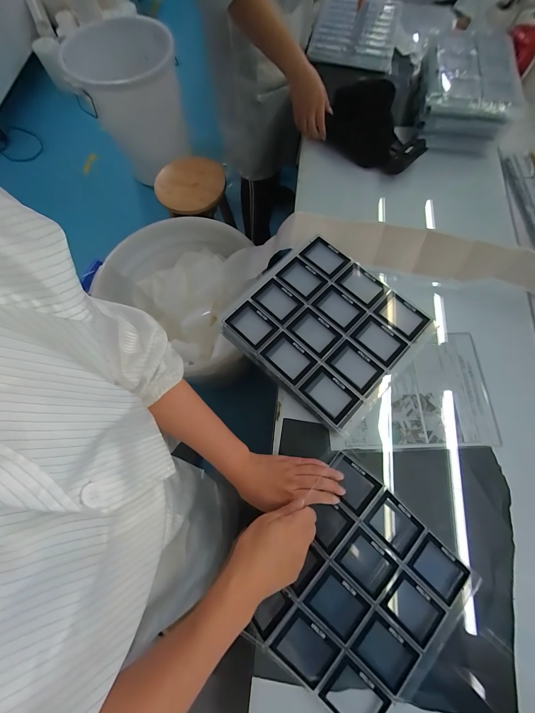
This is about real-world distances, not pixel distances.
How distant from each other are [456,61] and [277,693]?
125.0cm

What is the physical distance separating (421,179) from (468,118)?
0.180m

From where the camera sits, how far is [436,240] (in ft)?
1.750

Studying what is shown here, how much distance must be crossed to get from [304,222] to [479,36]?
59.5 centimetres

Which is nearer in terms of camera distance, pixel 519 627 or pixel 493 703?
pixel 493 703

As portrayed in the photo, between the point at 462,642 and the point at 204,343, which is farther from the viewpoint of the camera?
the point at 204,343

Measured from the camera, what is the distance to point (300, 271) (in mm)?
555

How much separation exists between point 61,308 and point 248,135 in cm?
101.0

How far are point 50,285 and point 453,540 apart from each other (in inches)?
24.62

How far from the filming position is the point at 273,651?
14.73 inches

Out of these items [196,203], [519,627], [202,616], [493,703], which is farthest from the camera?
[196,203]

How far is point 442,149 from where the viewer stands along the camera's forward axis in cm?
70.4

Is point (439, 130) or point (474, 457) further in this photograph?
point (439, 130)

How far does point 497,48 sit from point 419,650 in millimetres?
1213

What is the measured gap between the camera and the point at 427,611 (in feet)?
1.353

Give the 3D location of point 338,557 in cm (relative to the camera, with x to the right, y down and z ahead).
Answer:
(10.4, 29.2, 40.8)

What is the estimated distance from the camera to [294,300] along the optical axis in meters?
0.536

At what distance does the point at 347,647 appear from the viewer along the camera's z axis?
1.276ft

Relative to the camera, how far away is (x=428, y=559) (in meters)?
0.449

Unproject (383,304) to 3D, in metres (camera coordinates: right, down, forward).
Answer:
(0.216, -0.097, 0.519)

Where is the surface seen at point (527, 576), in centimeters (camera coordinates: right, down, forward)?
(45.1, 38.2, 48.5)

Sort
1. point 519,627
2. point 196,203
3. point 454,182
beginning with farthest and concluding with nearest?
1. point 196,203
2. point 454,182
3. point 519,627

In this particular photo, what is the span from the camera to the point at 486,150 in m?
0.705
